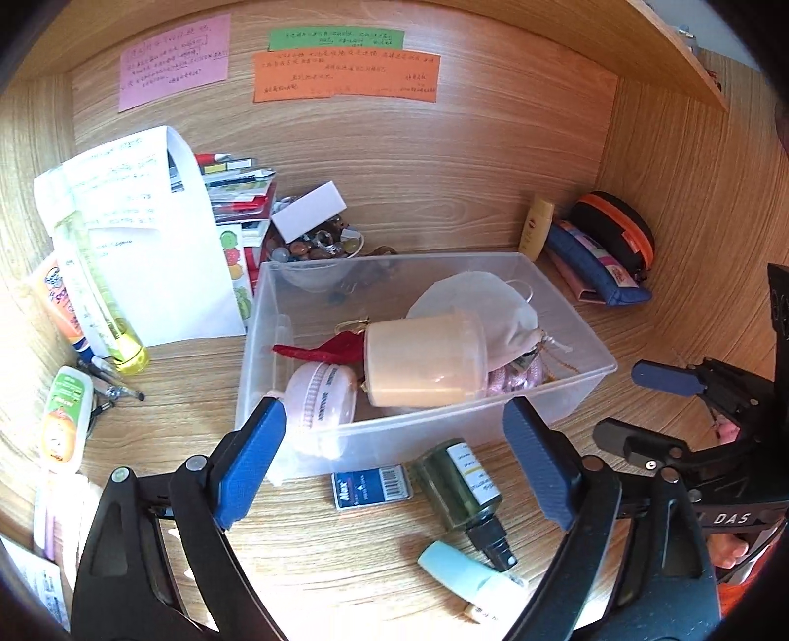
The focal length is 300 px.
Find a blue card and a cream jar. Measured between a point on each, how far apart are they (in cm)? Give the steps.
Blue card: pixel (373, 487), depth ≈ 17.8 cm
Cream jar: pixel (424, 363), depth ≈ 16.2 cm
Difference across the image ≈ 9.3 cm
Depth difference = 17.8 - 16.2 = 1.6 cm
Total distance = √(difference across the image² + depth difference²) = √(9.3² + 1.6²) = 9.4 cm
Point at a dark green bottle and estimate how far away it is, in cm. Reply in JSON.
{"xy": [459, 485], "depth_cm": 15.3}
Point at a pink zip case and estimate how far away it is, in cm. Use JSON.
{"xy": [320, 394], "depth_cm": 16.2}
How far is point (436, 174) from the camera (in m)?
0.36
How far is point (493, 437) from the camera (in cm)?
20.8
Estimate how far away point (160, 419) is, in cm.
19.5
